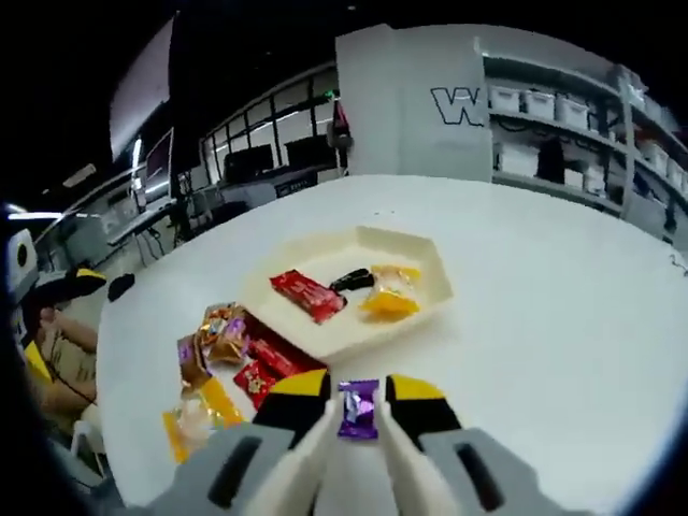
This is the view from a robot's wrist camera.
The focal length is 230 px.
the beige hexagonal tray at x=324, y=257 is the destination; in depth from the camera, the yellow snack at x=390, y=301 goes farther
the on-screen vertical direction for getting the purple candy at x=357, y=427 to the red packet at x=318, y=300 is up
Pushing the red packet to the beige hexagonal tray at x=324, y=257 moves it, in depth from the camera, farther
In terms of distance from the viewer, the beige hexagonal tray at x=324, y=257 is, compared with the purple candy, farther.
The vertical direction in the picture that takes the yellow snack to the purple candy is down.
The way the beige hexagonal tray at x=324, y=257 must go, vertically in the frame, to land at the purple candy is down.
